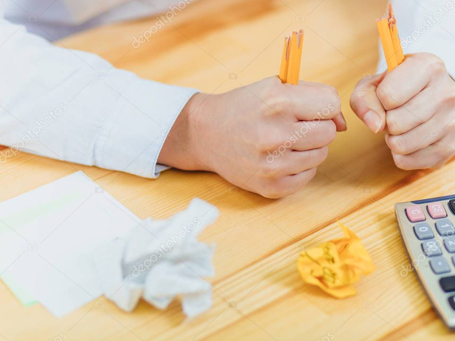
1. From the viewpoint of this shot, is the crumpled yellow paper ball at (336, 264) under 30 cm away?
No
